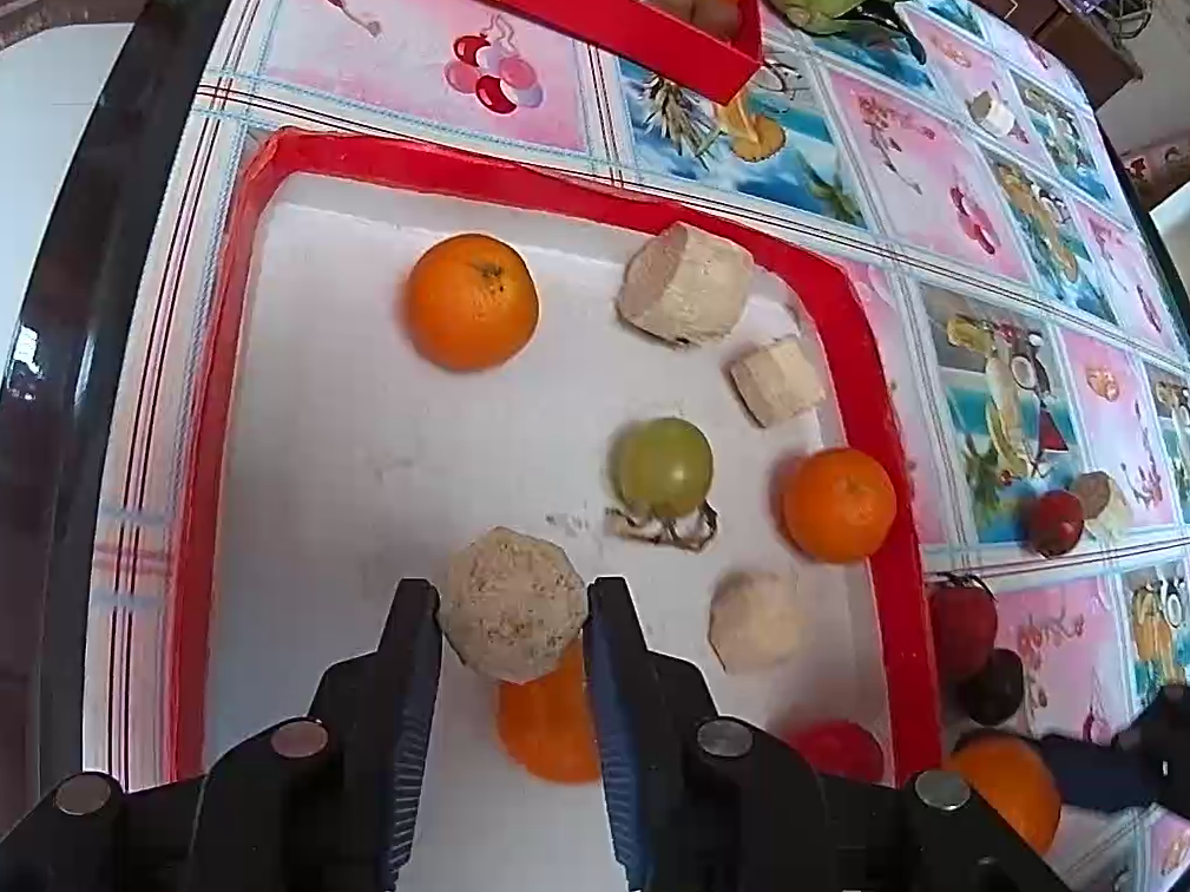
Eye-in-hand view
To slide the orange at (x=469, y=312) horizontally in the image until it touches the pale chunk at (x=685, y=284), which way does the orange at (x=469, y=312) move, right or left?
right

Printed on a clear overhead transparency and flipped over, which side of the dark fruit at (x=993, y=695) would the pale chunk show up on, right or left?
right

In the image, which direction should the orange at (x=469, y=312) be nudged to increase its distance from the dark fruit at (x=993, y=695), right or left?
left

